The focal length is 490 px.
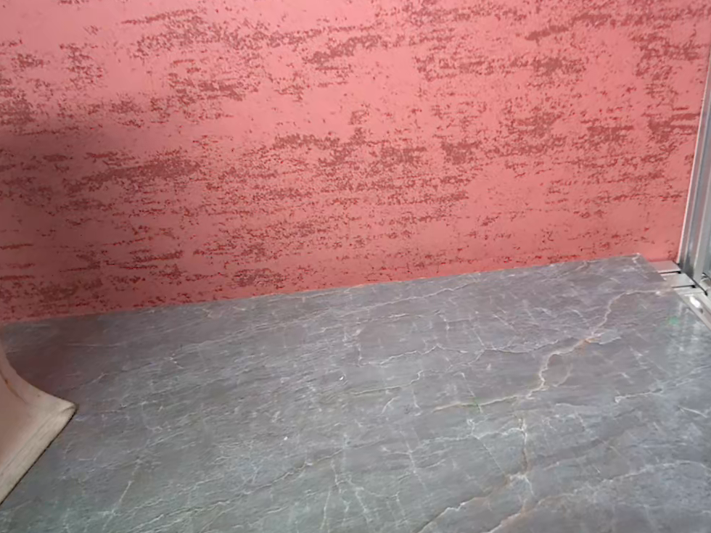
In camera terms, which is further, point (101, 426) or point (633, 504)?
point (101, 426)

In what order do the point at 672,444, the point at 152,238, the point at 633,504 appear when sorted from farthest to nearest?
the point at 152,238 > the point at 672,444 > the point at 633,504

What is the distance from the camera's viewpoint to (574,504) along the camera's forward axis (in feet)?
0.783

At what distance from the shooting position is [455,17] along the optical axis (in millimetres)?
415

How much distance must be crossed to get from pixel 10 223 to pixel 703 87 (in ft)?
2.199

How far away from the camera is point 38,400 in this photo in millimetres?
396

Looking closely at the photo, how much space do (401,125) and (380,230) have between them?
9.9 centimetres

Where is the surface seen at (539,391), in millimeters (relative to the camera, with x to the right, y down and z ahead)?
(128, 81, 318)

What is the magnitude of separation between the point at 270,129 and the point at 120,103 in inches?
4.99

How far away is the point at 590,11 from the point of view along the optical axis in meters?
0.399

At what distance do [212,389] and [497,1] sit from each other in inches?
14.68

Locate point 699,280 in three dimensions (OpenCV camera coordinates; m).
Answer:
(0.356, 0.012, 0.449)

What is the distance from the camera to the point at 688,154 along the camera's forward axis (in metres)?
0.434

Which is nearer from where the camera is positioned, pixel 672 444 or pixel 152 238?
pixel 672 444

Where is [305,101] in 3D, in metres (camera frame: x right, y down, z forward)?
(-0.039, -0.136, 0.457)

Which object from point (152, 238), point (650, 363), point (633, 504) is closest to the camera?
point (633, 504)

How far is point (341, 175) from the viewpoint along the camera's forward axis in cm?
48.1

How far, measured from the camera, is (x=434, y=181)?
47.2cm

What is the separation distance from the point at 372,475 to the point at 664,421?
185 millimetres

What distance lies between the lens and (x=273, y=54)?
0.445 metres

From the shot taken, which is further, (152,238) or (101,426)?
(152,238)

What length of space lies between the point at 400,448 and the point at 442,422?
32 millimetres

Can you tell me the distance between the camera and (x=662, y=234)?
0.468 meters
